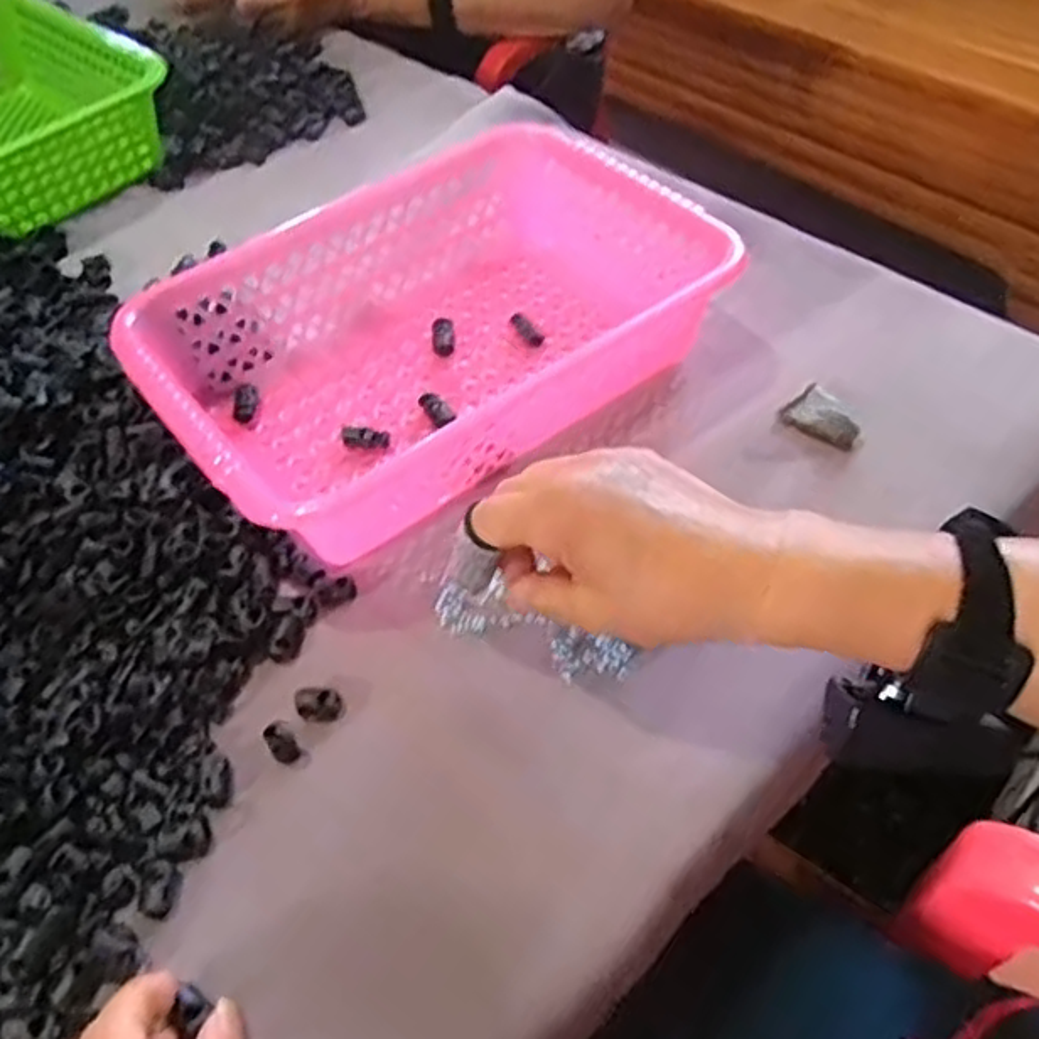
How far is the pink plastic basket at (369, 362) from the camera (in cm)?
55.6
